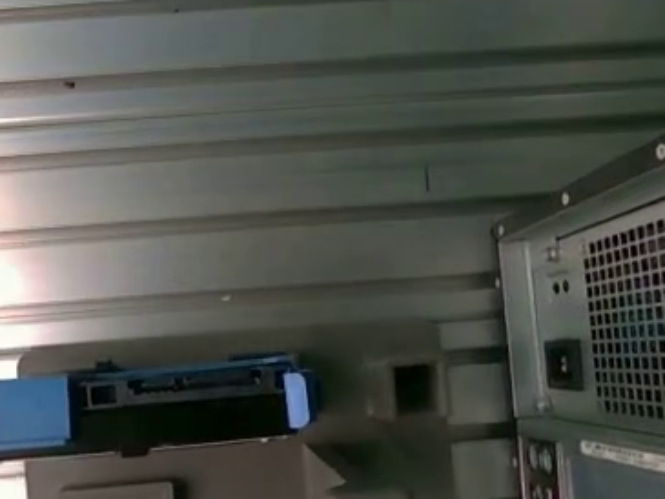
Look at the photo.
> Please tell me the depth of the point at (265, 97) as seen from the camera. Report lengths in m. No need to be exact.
0.40m
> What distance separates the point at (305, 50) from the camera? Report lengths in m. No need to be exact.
0.40m
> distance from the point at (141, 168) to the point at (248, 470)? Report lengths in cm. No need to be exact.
17cm
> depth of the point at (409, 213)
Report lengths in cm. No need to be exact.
40cm
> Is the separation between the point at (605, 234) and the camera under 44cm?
yes
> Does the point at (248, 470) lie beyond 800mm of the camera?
no
